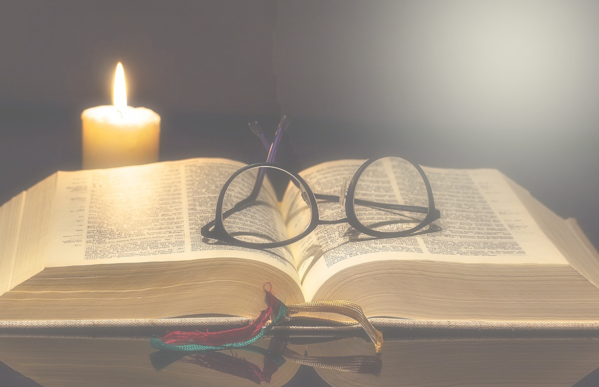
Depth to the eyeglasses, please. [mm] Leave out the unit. 563
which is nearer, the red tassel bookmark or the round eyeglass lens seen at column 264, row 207 red tassel bookmark
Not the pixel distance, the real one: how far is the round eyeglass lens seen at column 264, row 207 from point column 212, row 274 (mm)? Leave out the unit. 94
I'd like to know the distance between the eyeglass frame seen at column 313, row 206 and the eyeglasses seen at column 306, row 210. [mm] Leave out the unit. 33
